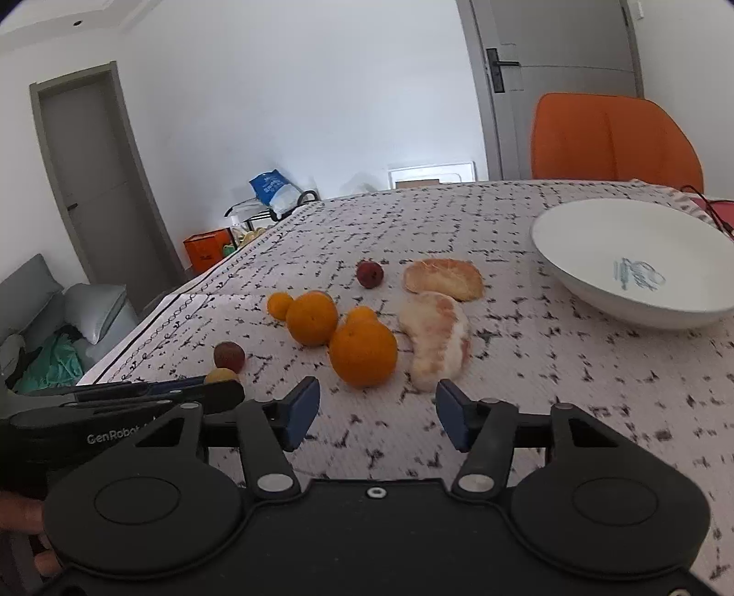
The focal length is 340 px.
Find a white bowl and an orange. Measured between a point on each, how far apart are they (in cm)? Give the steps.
White bowl: at (648, 263), depth ≈ 23.6 cm
Orange: at (363, 348), depth ≈ 19.5 cm
Gap across the image ≈ 26.1 cm
Depth gap = 23.6 − 19.5 = 4.1 cm
Distance = √(gap across the image² + depth gap²) = √(26.1² + 4.1²) = 26.4 cm
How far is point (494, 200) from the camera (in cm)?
44.2
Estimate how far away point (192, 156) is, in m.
2.129
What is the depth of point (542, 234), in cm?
26.2
